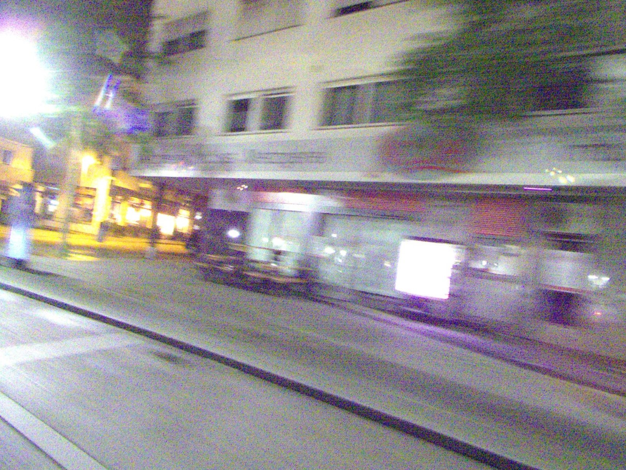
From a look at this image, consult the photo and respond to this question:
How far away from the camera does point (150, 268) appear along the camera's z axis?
502 inches

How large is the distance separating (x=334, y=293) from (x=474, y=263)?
4.03m

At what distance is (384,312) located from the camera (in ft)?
31.8

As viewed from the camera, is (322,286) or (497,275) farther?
(322,286)

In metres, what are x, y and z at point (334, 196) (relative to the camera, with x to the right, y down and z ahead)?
(0.67, -1.12, 11.70)

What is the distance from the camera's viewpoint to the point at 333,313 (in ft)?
27.8

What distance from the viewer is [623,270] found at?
753 cm

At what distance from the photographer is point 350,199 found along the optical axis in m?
11.4

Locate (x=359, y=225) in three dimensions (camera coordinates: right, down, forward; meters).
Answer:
(1.40, -0.26, 11.53)

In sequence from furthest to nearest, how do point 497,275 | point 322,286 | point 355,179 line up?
1. point 322,286
2. point 355,179
3. point 497,275

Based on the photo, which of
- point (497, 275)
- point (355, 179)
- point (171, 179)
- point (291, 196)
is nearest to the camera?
point (497, 275)

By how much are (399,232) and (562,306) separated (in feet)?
14.3

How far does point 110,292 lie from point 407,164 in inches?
275

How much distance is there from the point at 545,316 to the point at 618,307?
134 centimetres

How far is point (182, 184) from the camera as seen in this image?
15966 millimetres

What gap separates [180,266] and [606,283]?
42.5 ft

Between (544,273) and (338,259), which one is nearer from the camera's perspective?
(544,273)

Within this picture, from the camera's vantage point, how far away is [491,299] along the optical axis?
351 inches

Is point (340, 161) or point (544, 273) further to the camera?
point (340, 161)

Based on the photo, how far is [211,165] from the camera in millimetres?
13452

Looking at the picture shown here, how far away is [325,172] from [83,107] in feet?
24.3

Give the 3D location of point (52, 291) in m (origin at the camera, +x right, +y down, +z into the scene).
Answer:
(-4.53, 0.96, 7.02)

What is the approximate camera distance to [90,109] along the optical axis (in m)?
12.6
